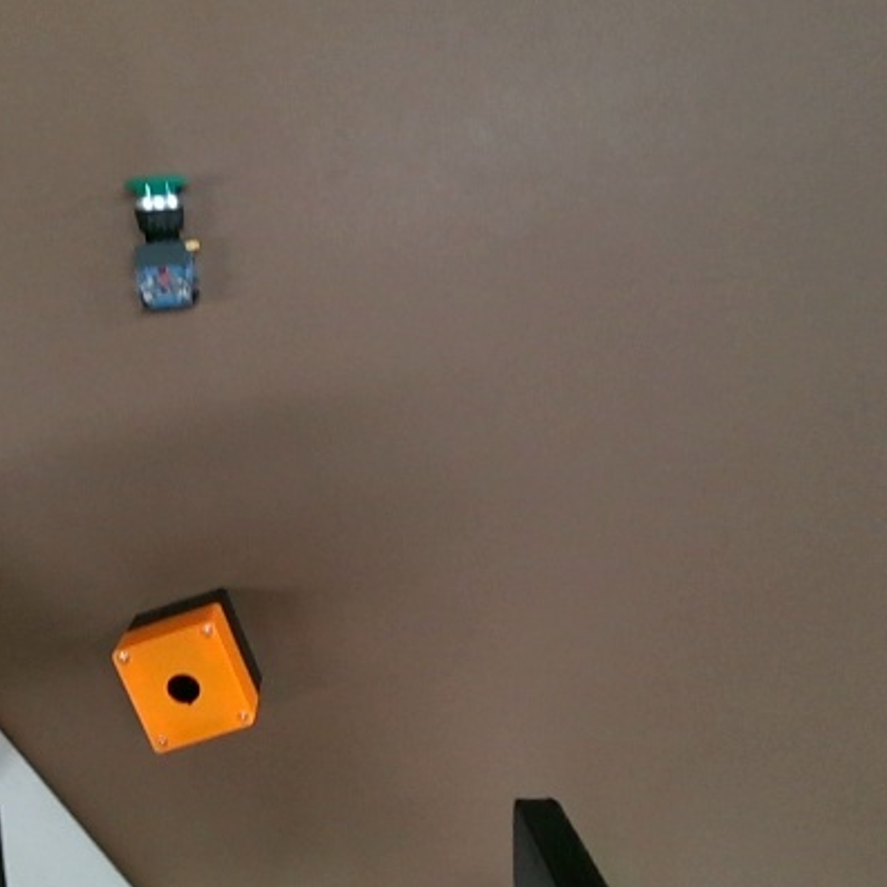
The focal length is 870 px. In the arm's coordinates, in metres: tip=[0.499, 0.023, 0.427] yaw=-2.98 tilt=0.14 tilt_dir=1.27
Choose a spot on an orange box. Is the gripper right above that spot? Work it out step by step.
Orange box: pixel (184, 659)
Going straight down, the gripper lands at: (334, 434)
Gap right in the image ≈ -0.097 m
Gap up in the image ≈ -0.139 m
Image right, in the arm's axes = (cos(yaw), sin(yaw)) = (cos(-2.98), sin(-2.98)) = (-0.987, -0.161)
Image up, in the arm's axes = (-sin(yaw), cos(yaw)) = (0.161, -0.987)
Move = gap right × image right + gap up × image up = -0.097 × (-0.987, -0.161) + (-0.139) × (0.161, -0.987) = (0.073, 0.153) m
Target = tip + move = (0.499, 0.023) + (0.073, 0.153) = (0.572, 0.176) m
Distance to move = √(0.073² + 0.153²) = 0.170 m
Lined up (within 0.02 m)? 0.170 ≥ 0.02, so no
